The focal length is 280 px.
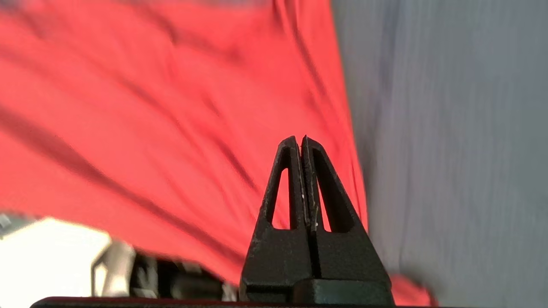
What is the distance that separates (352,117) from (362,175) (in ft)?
0.147

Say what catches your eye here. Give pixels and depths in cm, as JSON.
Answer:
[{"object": "sheet", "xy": [449, 128], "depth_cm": 19.2}]

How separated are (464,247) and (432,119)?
0.097m

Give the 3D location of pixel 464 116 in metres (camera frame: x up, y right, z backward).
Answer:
(0.026, 0.130, -0.189)

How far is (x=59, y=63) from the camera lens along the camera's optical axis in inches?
10.50

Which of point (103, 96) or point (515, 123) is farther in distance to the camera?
point (103, 96)

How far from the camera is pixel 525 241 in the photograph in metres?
0.193

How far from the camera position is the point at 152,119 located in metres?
0.243

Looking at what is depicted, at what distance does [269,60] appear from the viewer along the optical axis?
0.704 ft

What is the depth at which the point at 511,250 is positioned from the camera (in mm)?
196

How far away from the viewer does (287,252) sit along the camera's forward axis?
7.7 centimetres

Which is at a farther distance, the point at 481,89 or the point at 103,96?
the point at 103,96

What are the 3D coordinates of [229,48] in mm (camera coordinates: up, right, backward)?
(85, -37, -221)

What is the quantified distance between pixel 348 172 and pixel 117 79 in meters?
0.219

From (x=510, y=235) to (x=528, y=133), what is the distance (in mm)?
73

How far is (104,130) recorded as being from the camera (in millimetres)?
259

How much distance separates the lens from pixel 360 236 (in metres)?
0.081
